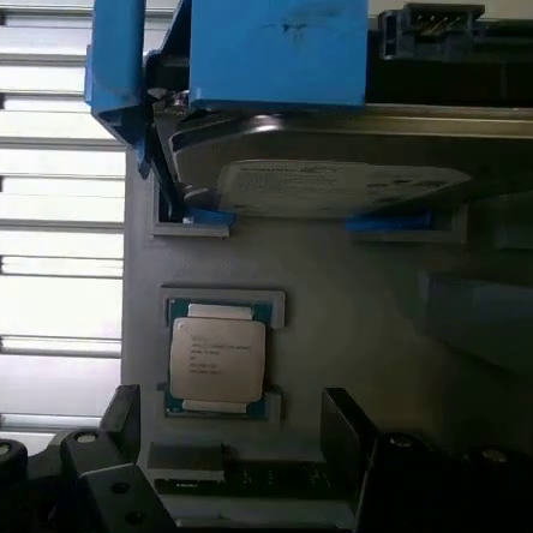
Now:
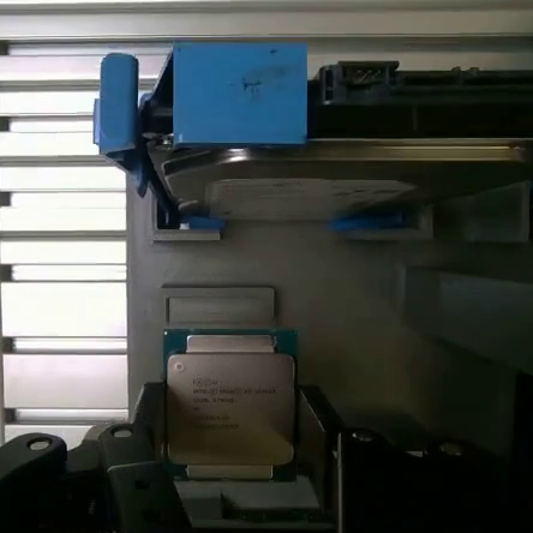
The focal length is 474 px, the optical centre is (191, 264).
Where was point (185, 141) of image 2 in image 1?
[204, 97]
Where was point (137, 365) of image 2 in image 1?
[130, 371]
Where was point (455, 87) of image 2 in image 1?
out of view
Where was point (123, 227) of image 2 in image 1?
[120, 219]
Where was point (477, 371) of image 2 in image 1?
[503, 389]
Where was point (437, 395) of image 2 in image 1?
[458, 414]
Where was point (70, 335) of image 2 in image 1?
[60, 334]
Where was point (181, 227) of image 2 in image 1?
[185, 221]
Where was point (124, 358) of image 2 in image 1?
[117, 362]
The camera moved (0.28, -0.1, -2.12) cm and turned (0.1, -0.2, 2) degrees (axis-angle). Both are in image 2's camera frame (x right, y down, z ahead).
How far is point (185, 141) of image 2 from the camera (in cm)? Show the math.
In image 1: (204, 97)
Lens distortion: small
Corrected for the turn = (204, 97) rotated by (-0.1, 0.2, -2) degrees = (200, 98)
Disparity in y = 98 - 141 = -43 px
Pixels from centre = 98 - 264 = -166 px
Depth = (focal length * move down - pixels from centre * move ahead) / disparity = (474 * (-0.1) - (-166) * (-2.12)) / (-43) = (-47.4 - 351.92) / (-43) = -399.32 / (-43) = 9.3 cm
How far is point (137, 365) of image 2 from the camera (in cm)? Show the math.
In image 1: (130, 371)
Lens distortion: small
Corrected for the turn = (130, 371) rotated by (-0.1, 0.2, -2) degrees = (135, 374)
Disparity in y = 374 - 365 = 9 px, too small to triangulate
Depth by eye: about 25.0 cm
